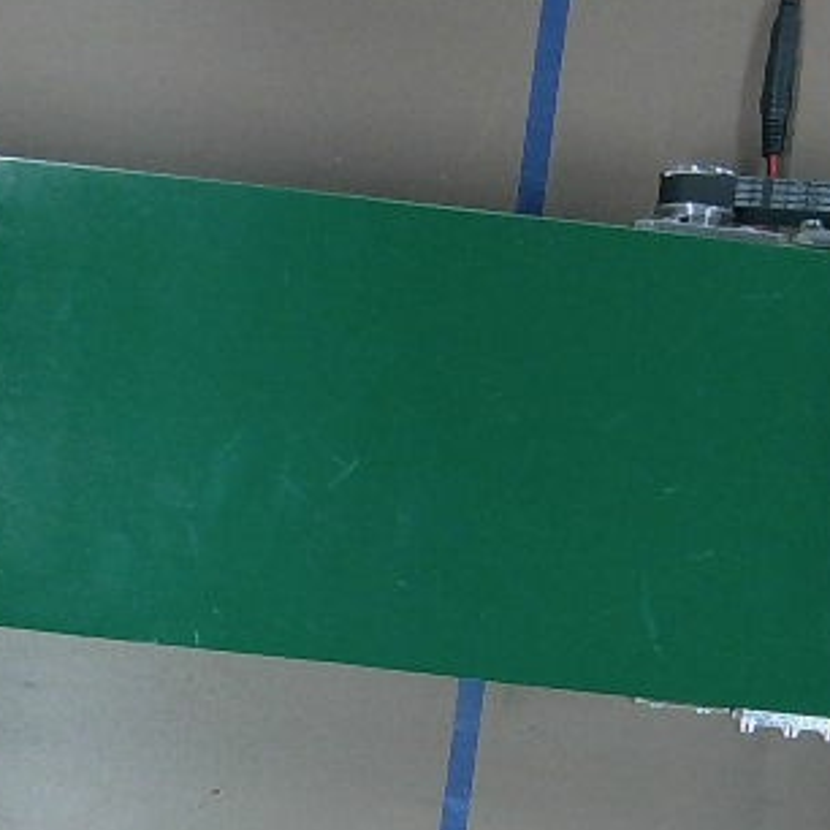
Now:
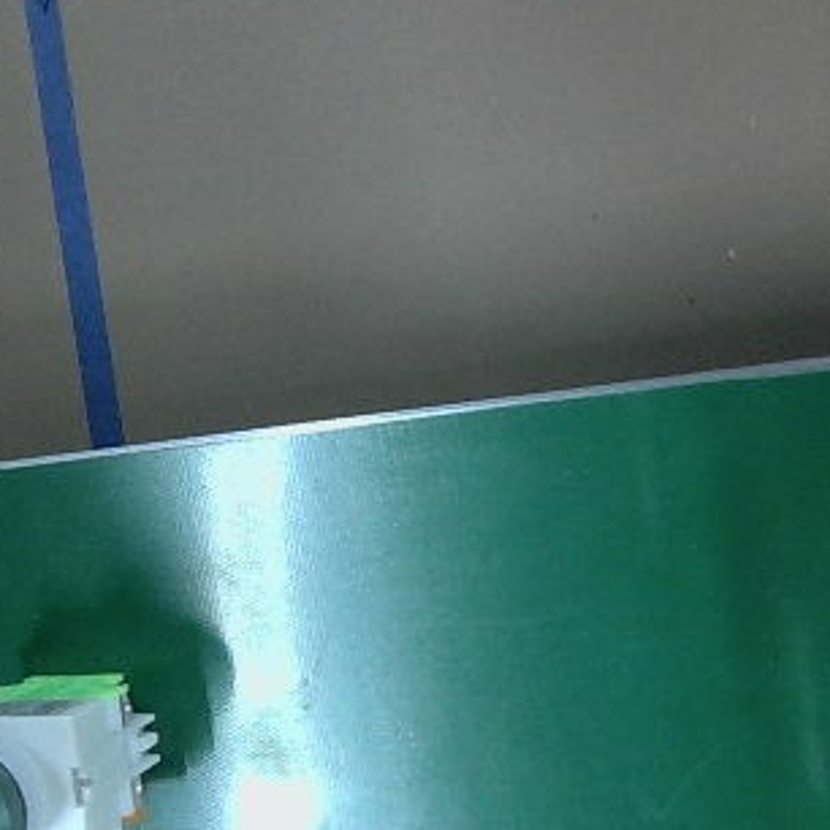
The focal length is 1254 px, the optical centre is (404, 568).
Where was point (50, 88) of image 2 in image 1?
out of view
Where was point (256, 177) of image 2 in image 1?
[33, 19]
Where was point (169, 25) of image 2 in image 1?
out of view
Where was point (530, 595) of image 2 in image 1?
[169, 304]
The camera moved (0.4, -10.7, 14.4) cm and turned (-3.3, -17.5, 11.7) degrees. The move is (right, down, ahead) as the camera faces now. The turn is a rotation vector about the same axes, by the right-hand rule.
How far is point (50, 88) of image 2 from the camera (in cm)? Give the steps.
Match in image 1: out of view, so can't triangulate
Depth by eye ≈ 32.9 cm
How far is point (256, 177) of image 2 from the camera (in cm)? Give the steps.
Match in image 1: (33, 19)
Lens distortion: small
Corrected for the turn = (33, 19) rotated by (3.3, 17.5, -11.7) degrees = (313, 10)
Disparity in y = 10 - 177 = -167 px
Pixels from centre = 10 - 568 = -558 px
Depth = (focal length * move down - pixels from centre * move ahead) / disparity = (1254 * (-10.7) - (-558) * 14.4) / (-167) = (-13417.8 - (-8035.2)) / (-167) = -5382.6 / (-167) = 32.2 cm
